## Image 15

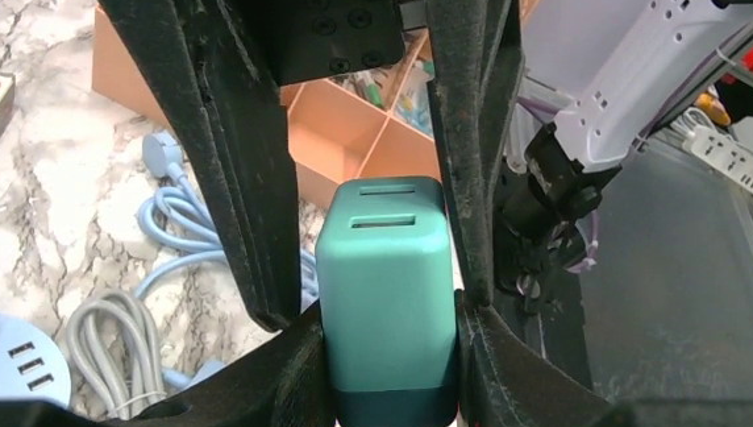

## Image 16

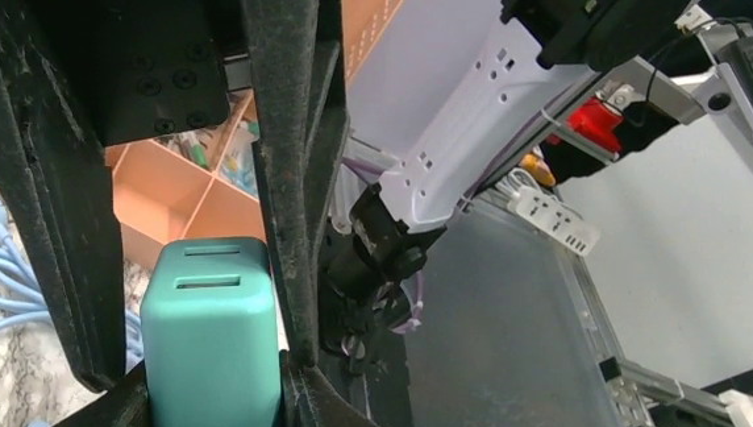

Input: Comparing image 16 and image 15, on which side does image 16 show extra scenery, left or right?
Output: Right.
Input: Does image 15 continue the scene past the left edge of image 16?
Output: Yes.
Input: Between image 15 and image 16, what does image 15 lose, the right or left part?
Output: Right.
